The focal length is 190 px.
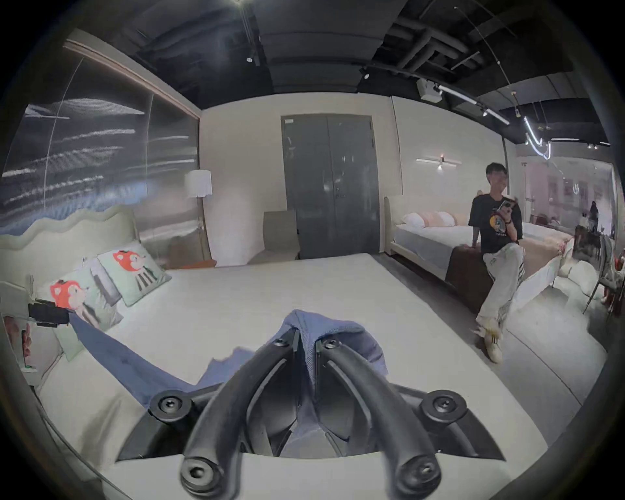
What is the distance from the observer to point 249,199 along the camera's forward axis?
8.635 ft

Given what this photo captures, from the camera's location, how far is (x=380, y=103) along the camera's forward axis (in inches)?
91.30

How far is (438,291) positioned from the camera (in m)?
1.585

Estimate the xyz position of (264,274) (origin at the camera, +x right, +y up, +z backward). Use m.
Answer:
(-0.289, -0.142, -1.082)

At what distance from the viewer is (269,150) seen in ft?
8.089

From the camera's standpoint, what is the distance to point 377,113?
236.9 cm

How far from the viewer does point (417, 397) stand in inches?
2.16

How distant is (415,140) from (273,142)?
2.358 metres

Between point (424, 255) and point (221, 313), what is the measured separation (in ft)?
6.669

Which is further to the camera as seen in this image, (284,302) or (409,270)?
(409,270)

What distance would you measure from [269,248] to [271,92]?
8.242 ft

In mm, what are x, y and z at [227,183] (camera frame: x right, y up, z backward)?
(-1317, 1040, -2537)

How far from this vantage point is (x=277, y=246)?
75.29 inches

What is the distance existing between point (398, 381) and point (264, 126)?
10.275ft

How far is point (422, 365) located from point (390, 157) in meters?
3.026

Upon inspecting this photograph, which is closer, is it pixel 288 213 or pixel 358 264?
pixel 358 264

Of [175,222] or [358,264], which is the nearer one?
[358,264]

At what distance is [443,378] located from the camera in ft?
0.993

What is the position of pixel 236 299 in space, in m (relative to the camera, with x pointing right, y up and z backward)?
(-0.353, -0.226, -0.794)

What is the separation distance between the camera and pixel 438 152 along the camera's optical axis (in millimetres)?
2534

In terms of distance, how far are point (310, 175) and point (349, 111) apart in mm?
1274

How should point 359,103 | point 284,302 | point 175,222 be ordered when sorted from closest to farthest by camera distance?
1. point 284,302
2. point 175,222
3. point 359,103

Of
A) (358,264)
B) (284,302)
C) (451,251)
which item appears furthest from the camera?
(451,251)
